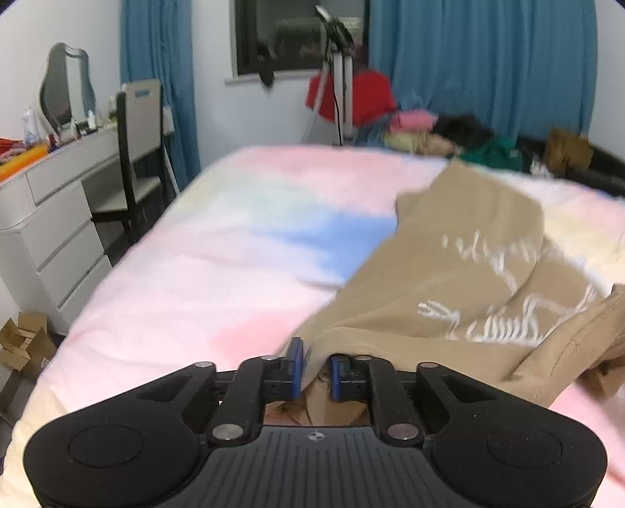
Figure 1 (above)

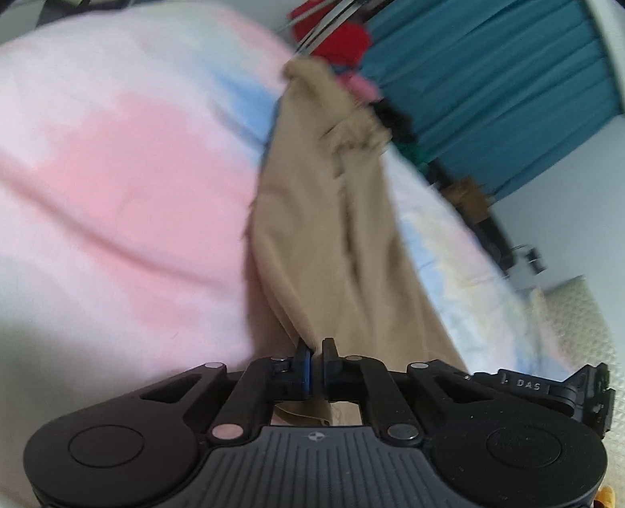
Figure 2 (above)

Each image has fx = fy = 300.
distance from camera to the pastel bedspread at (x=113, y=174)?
15.0 cm.
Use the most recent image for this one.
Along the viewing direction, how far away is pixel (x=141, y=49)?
23.0 cm.
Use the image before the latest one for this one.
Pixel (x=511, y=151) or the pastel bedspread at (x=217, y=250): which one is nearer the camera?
The pastel bedspread at (x=217, y=250).
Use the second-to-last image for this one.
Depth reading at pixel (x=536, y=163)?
118.7 cm.
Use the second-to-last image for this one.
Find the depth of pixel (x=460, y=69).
130.5 cm.
